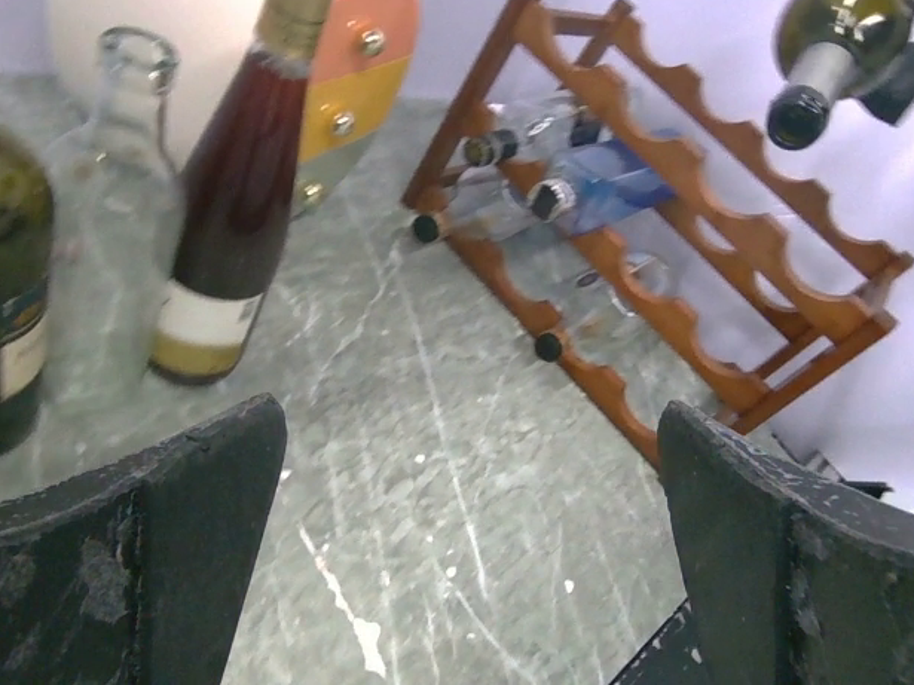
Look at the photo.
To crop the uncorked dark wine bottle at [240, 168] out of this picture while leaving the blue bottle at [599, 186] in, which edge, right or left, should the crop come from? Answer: left
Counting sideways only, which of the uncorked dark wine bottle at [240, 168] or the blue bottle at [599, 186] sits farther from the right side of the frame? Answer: the uncorked dark wine bottle
